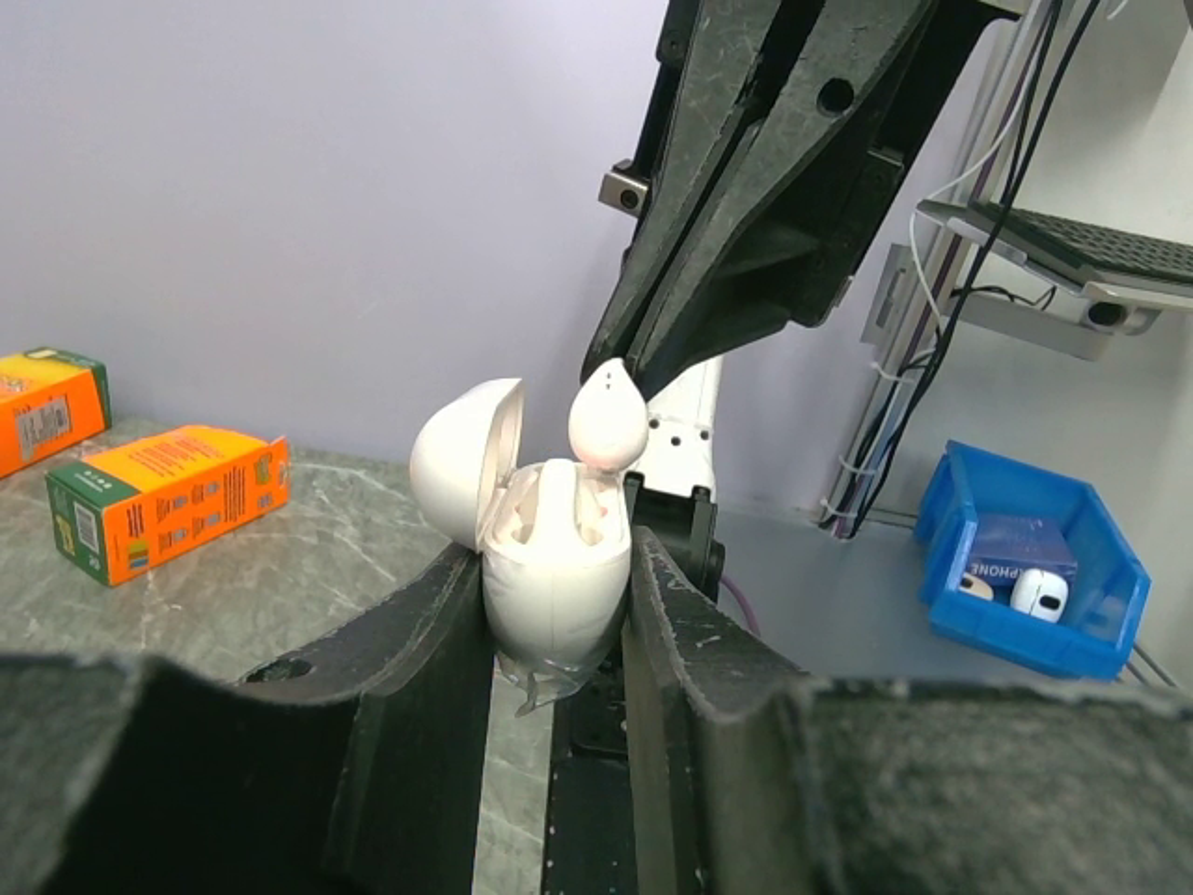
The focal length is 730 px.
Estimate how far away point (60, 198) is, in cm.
69.5
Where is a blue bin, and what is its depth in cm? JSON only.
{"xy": [1091, 642], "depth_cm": 61.7}
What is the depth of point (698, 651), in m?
0.084
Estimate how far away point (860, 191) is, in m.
0.185
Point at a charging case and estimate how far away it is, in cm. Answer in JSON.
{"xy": [548, 523], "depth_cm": 11.4}
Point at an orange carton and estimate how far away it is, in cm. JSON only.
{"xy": [135, 504], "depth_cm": 51.5}
